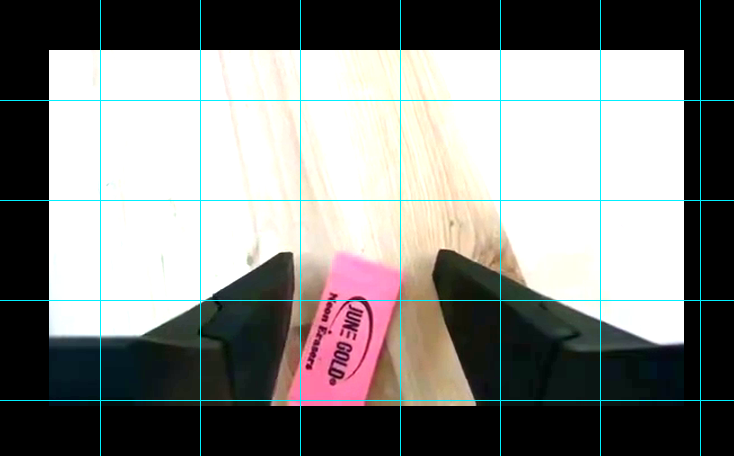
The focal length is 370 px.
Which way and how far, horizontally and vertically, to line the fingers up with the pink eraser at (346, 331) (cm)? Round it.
Shift 1 cm to the left and 1 cm down.
